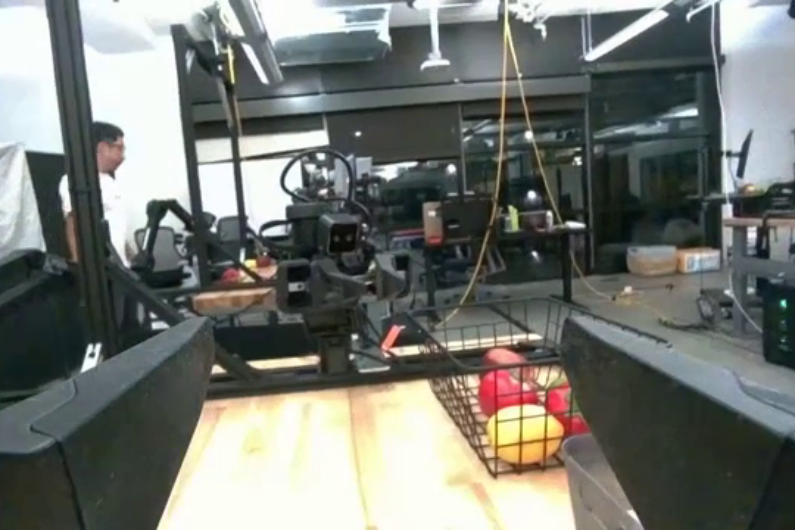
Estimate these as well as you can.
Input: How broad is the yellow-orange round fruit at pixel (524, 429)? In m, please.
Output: I'd say 0.075 m.
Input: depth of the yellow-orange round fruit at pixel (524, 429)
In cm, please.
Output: The camera is 48.7 cm from the yellow-orange round fruit at pixel (524, 429).
